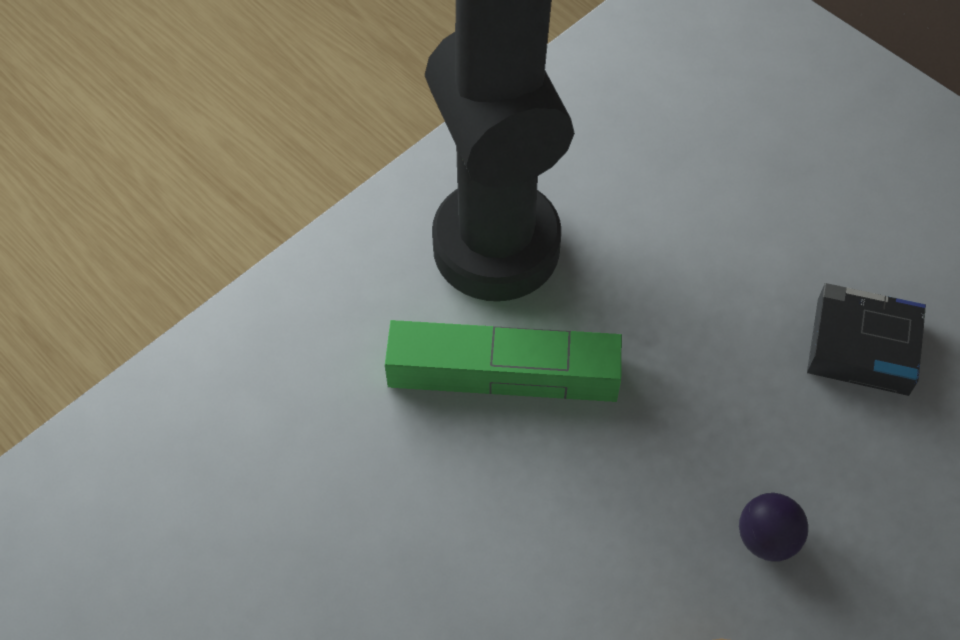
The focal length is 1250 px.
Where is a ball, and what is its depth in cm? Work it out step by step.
Location: (773, 527)
Endpoints: (739, 527), (807, 527)
Size in pixels = 807 - 739 = 68 px
True size ≈ 4.8 cm
Depth = focal length * true size / size in pixels = 1250 * 4.8 / 68 = 88.2 cm
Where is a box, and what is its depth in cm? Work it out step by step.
Location: (867, 339)
Endpoints: (814, 328), (921, 350)
Size in pixels = sqrt((921 - 814)^2 + (350 - 328)^2) = 109 px
True size ≈ 8.5 cm
Depth = focal length * true size / size in pixels = 1250 * 8.5 / 109 = 97.5 cm
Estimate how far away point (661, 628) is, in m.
0.913
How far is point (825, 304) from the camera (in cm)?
102.3
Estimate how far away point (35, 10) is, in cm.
207.6
